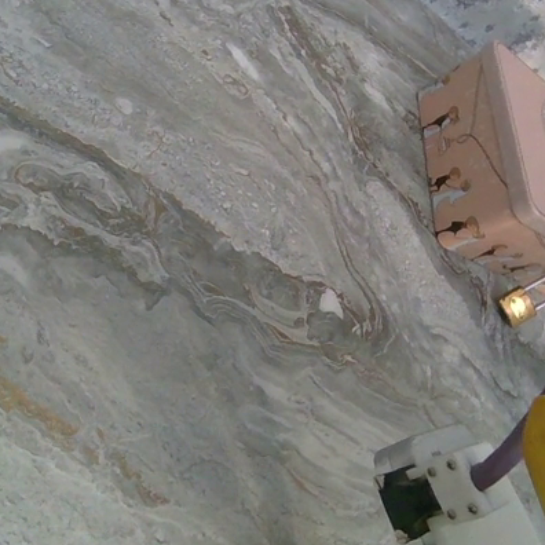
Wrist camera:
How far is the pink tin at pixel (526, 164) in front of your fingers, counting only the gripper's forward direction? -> 33.4 cm.
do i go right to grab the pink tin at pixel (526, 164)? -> Yes.
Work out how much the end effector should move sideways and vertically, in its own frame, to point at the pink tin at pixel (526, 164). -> 21.7 cm right, then 6.6 cm down.
